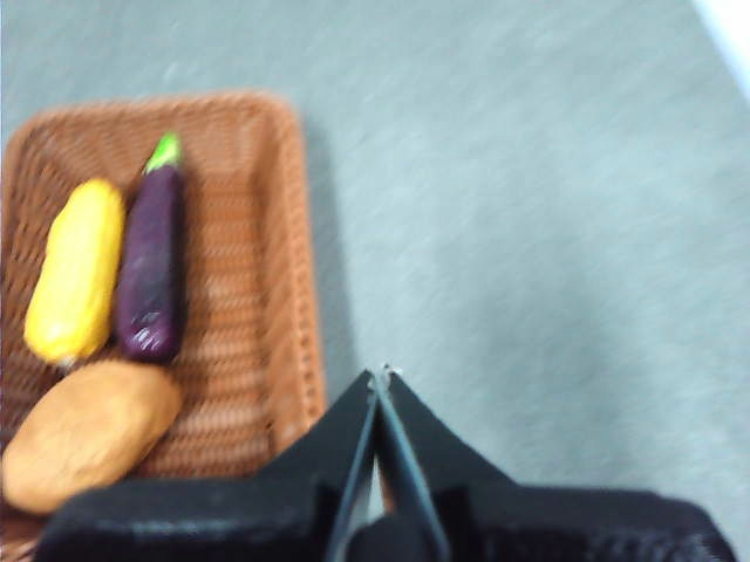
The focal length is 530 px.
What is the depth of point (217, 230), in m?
0.395
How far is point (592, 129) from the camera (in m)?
0.480
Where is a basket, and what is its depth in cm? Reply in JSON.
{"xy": [264, 252], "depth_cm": 38.3}
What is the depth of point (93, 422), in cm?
26.4
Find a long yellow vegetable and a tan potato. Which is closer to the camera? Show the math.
Long yellow vegetable: pixel (75, 269), depth ≈ 32.3 cm
Tan potato: pixel (87, 434), depth ≈ 26.2 cm
Compare the depths: 26.2 < 32.3
Answer: tan potato
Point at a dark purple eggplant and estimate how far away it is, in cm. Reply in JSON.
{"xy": [151, 275], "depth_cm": 32.8}
